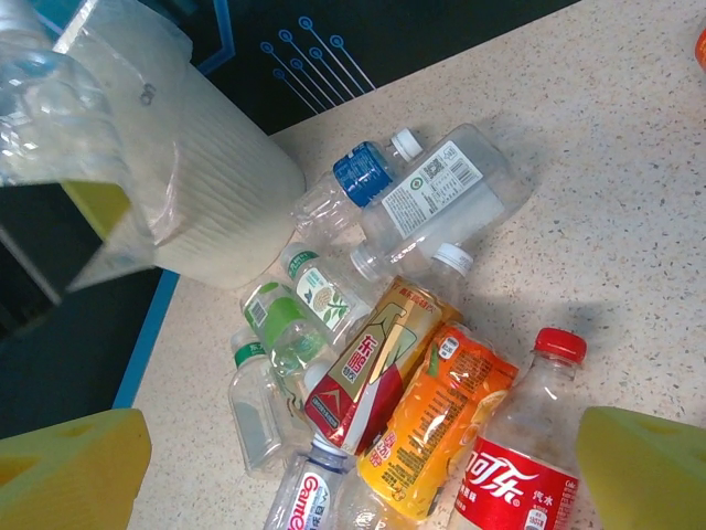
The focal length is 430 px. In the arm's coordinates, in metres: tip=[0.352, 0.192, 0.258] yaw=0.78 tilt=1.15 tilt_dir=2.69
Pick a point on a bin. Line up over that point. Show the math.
Bin: at (210, 188)
Where the gripper would land: (605, 503)
Gap right in the image ≈ -0.279 m
Gap up in the image ≈ 0.312 m
Image right, in the arm's axes = (cos(yaw), sin(yaw)) = (cos(0.78), sin(0.78)) = (0.711, 0.703)
Image up, in the arm's axes = (-sin(yaw), cos(yaw)) = (-0.703, 0.711)
Move = gap right * image right + gap up * image up = -0.279 * (0.711, 0.703) + 0.312 * (-0.703, 0.711) = (-0.418, 0.026) m
New position = tip + move = (0.352, 0.192) + (-0.418, 0.026) = (-0.066, 0.218) m
Distance to move = sqrt((-0.418)^2 + 0.026^2) = 0.419 m
Lined up before the move (within 0.02 m)? 0.419 >= 0.02, so no
